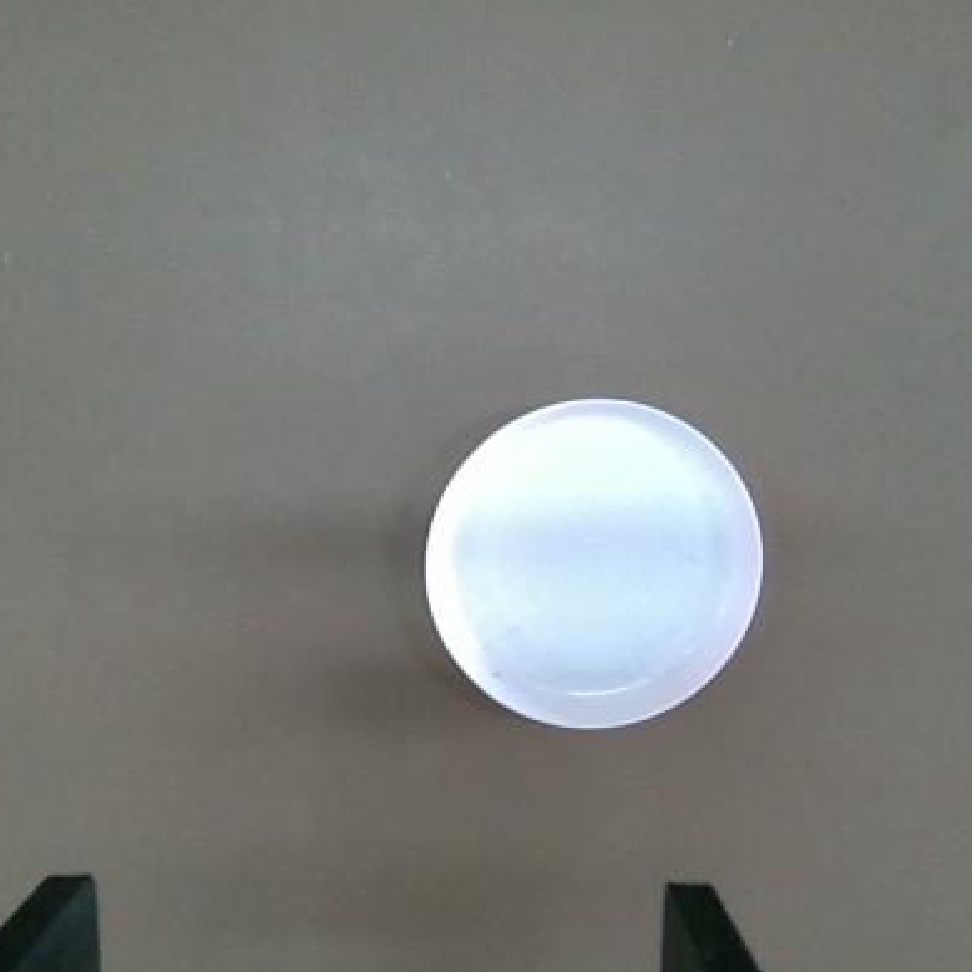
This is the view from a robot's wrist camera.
claw tip to the white plate located at (x=594, y=564) distance = 0.396 m.
